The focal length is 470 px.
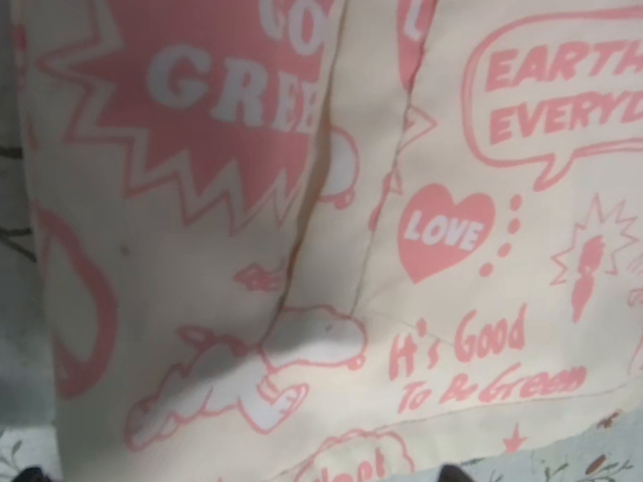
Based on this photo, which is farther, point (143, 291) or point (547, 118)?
point (547, 118)

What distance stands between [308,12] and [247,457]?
10.0 centimetres

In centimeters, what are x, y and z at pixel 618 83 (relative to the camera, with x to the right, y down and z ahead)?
(6.9, -3.6, 12.5)

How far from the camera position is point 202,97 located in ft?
0.26

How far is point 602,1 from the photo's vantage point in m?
0.11

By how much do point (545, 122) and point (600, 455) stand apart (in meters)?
0.16

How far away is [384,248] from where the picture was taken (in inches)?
4.74

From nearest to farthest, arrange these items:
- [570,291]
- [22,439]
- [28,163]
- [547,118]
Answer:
[28,163], [22,439], [547,118], [570,291]

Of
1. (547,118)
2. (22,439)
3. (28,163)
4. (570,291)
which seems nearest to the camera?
(28,163)

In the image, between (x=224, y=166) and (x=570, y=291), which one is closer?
(x=224, y=166)

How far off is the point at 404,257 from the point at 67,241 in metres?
0.08

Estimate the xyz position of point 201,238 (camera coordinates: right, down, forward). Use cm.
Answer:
(-2.4, 0.0, 9.0)

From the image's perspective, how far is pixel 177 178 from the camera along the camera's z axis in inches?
3.27

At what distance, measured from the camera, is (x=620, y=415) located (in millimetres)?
216

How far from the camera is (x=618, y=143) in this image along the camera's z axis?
0.14m

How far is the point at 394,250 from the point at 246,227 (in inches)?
1.71

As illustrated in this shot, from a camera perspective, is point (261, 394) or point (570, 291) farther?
point (570, 291)

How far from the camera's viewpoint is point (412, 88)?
10.5 centimetres

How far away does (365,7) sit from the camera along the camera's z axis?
0.09 m

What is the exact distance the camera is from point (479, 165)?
122mm

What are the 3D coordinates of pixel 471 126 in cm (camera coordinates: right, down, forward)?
(3.3, -2.5, 11.6)

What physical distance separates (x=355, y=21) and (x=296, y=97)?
0.063 feet
